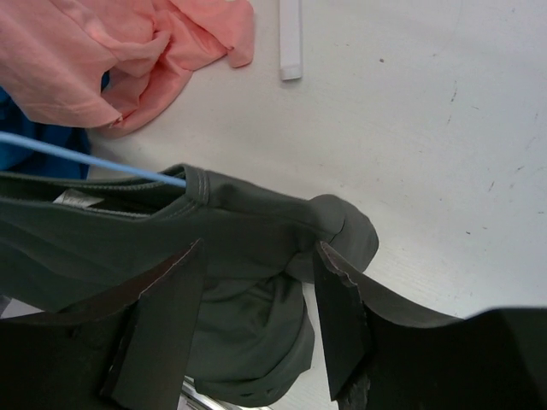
Prompt: How much left-right adjustment before the fingers are lined up with the cloth at (57,49)? (Unit: meters) Tell me briefly.
Response: Best guess: 0.205 meters to the left.

Prompt: Compute the depth of the cloth at (57,49) in camera coordinates. (Unit: meters) Tell me briefly.
Response: It's 0.320 meters away.

